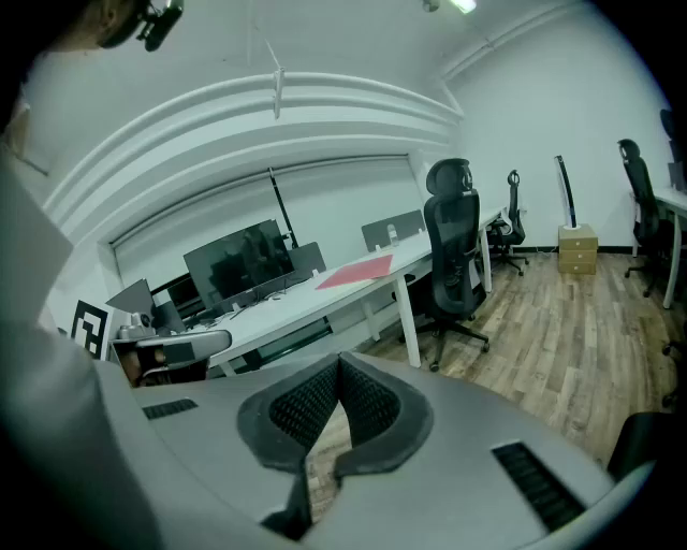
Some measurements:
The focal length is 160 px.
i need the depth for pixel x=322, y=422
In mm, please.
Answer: Relative to the camera, pixel x=322, y=422 sits at a depth of 74 mm.
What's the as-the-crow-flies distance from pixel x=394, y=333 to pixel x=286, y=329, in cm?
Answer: The 3D distance between pixel x=394, y=333 and pixel x=286, y=329 comes to 114.4 cm.
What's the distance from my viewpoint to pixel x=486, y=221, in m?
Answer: Looking through the camera, pixel x=486, y=221 is about 1.143 m away.
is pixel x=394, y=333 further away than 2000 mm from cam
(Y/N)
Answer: N
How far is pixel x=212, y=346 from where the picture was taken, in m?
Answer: Looking through the camera, pixel x=212, y=346 is about 0.133 m away.
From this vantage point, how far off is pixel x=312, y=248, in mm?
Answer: Pixel x=312, y=248 is at a depth of 1184 mm.
